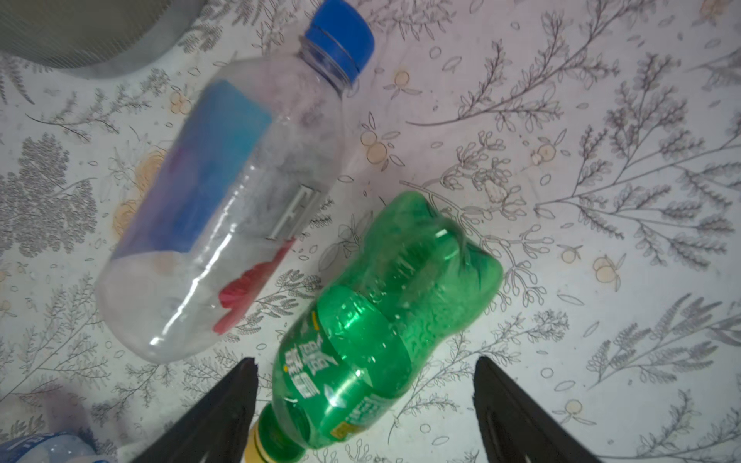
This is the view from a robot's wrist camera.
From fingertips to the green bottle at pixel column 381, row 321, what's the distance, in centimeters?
1.9 cm

